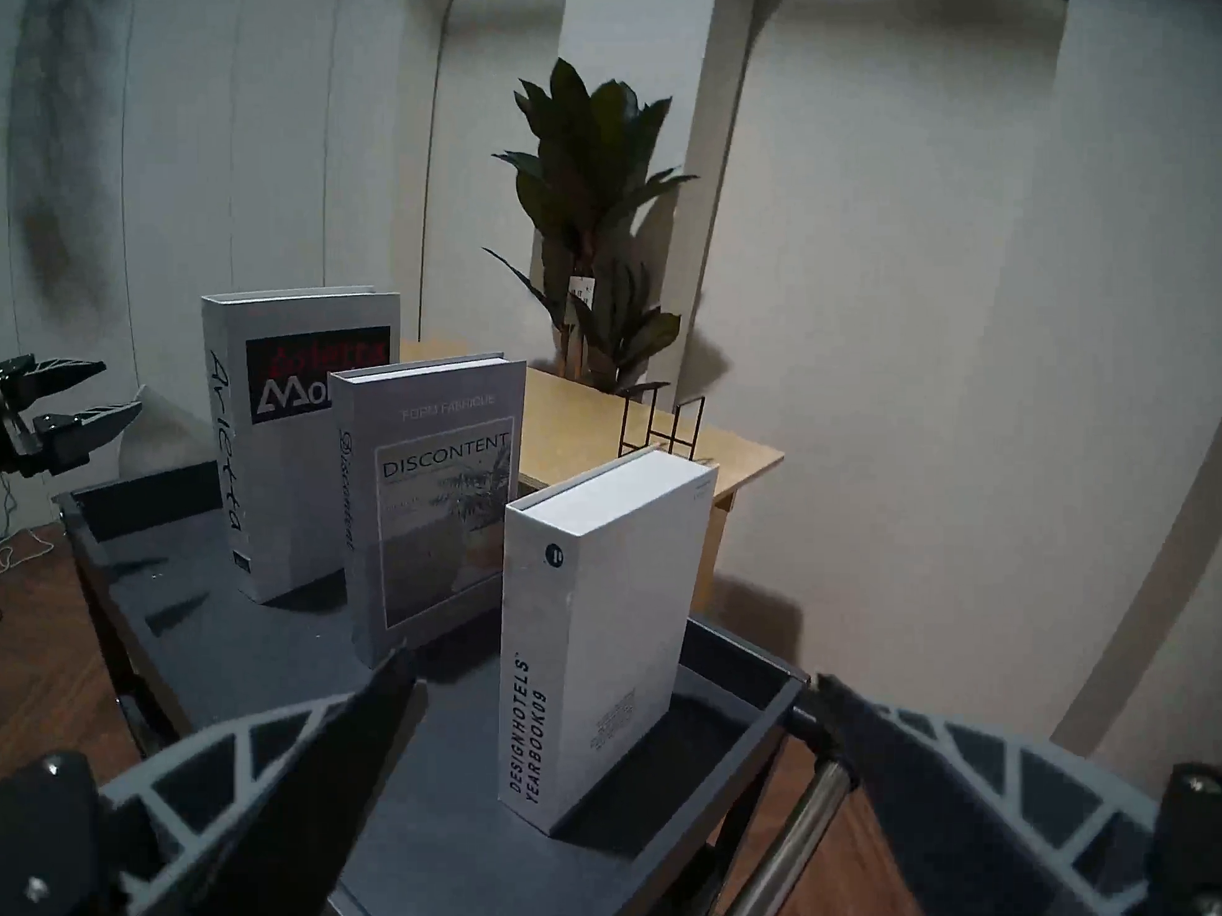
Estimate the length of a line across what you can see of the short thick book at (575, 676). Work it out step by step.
Physical size ≈ 24.0 cm
Opposite edges: (546, 831), (618, 459)
Apparent size = √((618 - 546)² + (831 - 459)²) = 379 px
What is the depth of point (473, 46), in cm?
194.7
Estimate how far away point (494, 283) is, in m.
2.19
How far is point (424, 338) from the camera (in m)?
2.52
